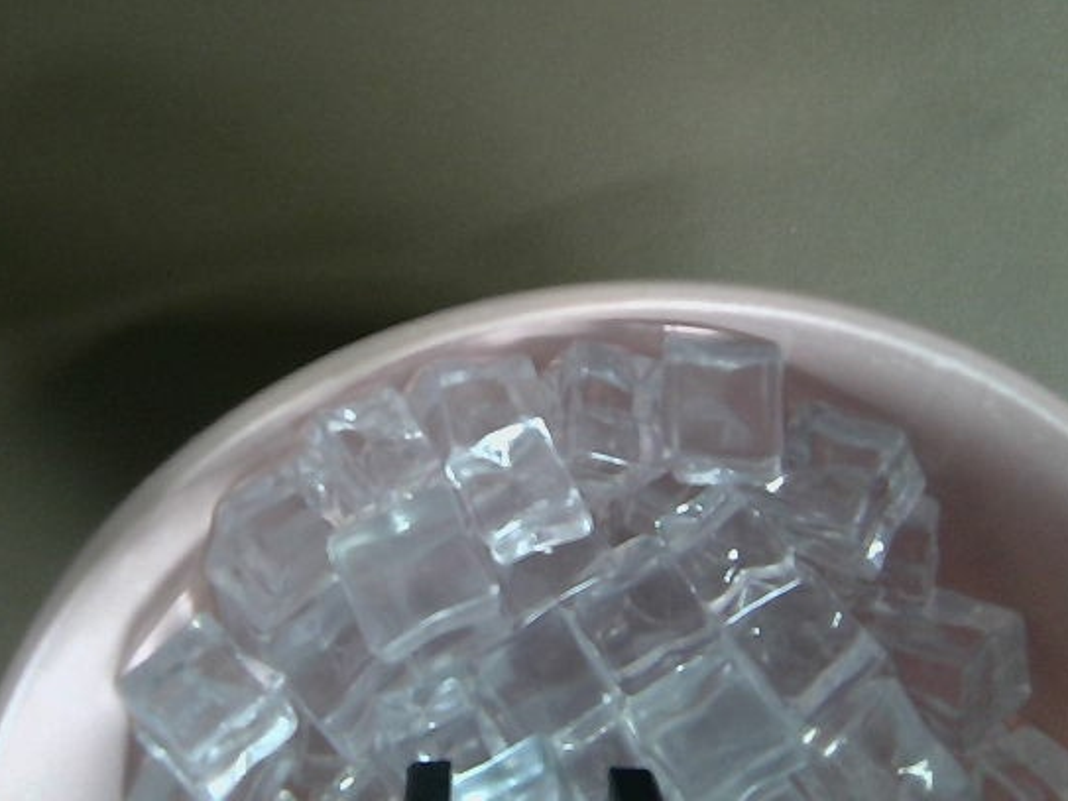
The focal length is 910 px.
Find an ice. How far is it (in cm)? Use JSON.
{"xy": [211, 717], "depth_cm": 17.4}
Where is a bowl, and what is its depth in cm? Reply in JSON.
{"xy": [994, 437], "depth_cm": 14.2}
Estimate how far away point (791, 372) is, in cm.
16.4
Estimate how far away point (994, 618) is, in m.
0.176
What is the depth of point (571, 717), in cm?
17.0
